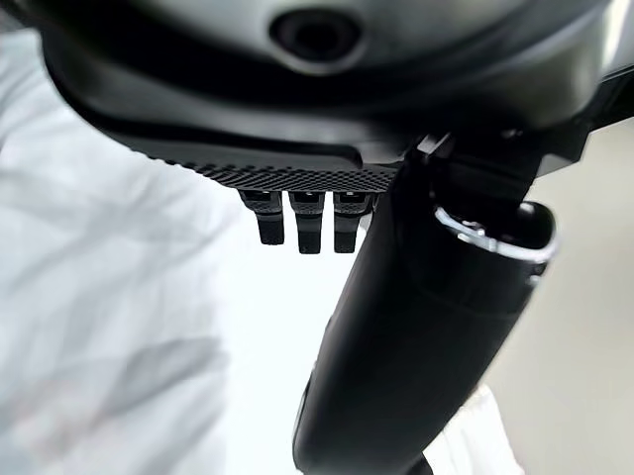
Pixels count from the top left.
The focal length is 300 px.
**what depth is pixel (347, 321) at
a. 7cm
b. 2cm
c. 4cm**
a

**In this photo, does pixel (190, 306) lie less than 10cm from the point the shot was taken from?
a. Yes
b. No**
b

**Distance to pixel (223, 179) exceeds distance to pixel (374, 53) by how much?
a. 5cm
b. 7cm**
a

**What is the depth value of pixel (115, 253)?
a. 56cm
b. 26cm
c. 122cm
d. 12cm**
b

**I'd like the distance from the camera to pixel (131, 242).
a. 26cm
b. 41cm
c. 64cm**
a

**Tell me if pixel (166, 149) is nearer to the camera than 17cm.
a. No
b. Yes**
b

